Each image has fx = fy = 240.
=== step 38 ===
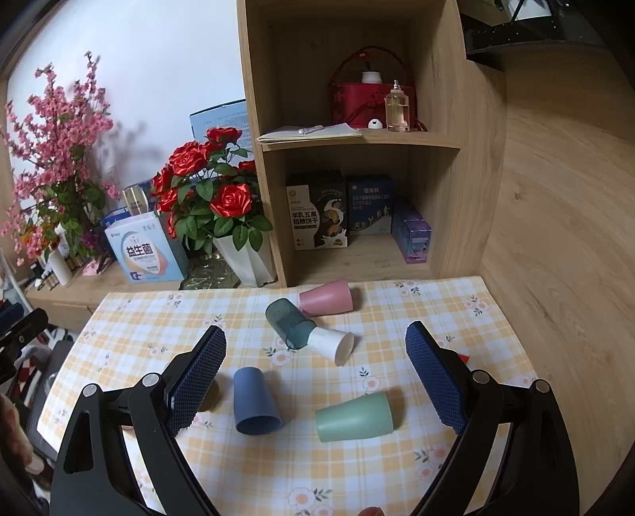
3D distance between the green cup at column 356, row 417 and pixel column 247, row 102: 54.1 cm
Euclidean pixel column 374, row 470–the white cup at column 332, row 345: 22.3 cm
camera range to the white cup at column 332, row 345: 39.4 cm
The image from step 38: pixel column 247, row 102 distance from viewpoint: 36.8 cm
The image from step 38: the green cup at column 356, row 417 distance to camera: 28.1 cm
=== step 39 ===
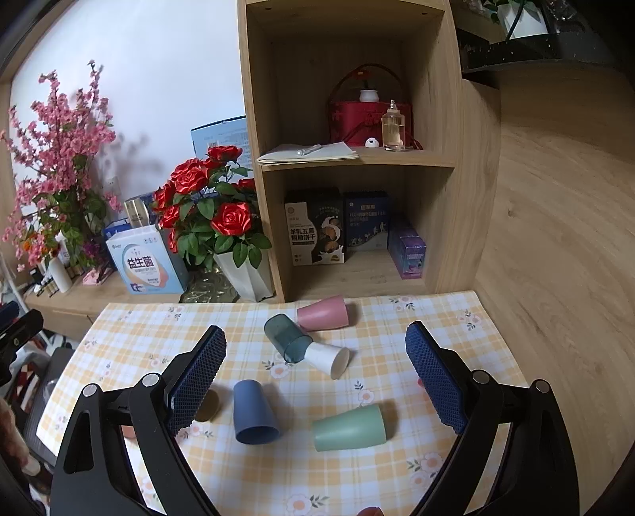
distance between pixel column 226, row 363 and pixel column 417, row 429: 39.8 cm
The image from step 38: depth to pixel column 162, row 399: 6.2 cm
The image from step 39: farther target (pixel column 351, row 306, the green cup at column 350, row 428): pixel column 351, row 306
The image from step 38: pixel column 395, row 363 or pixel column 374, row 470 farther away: pixel column 395, row 363
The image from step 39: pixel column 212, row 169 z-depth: 44.9 cm
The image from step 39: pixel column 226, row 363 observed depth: 47.1 cm
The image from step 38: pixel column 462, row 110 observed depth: 35.6 cm
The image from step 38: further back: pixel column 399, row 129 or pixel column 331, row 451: pixel column 399, row 129
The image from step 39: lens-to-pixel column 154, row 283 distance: 71.7 cm
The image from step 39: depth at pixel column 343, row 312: 50.8 cm
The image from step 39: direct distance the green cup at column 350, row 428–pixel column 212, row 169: 52.6 cm
